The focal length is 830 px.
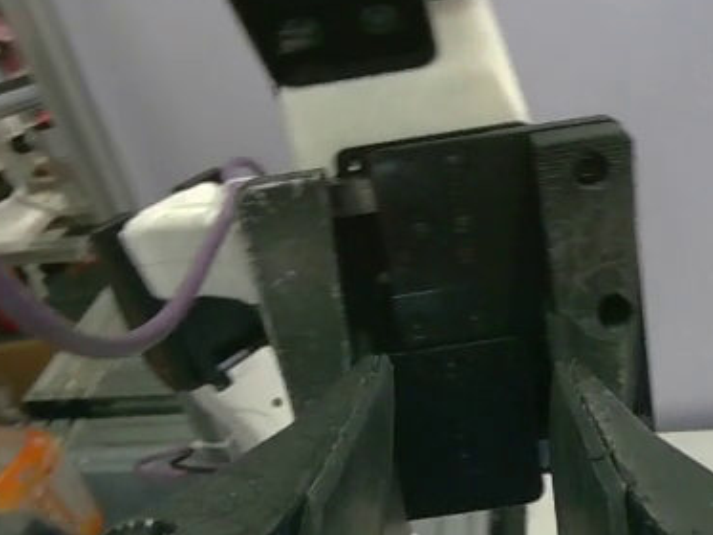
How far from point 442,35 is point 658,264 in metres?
0.593

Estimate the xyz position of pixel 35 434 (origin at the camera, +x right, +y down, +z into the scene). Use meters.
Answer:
(-0.297, 0.158, 0.832)

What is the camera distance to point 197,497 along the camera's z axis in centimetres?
9.0

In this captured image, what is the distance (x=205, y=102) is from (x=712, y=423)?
58.9cm

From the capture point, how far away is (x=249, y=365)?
0.576m

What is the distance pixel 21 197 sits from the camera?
1.466m

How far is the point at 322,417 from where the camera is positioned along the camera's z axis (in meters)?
0.116

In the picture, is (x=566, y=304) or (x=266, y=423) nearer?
(x=566, y=304)

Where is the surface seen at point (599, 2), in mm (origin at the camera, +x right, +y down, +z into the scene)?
(184, -201, 609)

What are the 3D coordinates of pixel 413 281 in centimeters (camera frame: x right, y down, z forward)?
(1.5, 0.4, 20.3)

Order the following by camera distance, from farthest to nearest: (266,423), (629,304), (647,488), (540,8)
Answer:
(540,8), (266,423), (629,304), (647,488)

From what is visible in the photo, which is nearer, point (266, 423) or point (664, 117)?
point (266, 423)

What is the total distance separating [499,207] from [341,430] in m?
0.099

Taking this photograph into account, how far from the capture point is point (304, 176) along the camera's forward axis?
7.58 inches

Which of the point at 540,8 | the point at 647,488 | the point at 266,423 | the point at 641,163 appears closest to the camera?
the point at 647,488

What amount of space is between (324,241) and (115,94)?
594 millimetres

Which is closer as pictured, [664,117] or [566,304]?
[566,304]

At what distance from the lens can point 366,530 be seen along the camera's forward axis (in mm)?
122

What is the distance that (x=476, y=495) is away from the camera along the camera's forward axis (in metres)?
0.219

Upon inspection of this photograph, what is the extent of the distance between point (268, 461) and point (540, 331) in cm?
11.9

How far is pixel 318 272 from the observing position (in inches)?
7.51

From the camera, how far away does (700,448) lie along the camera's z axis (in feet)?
2.611

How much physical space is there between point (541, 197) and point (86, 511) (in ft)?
2.649
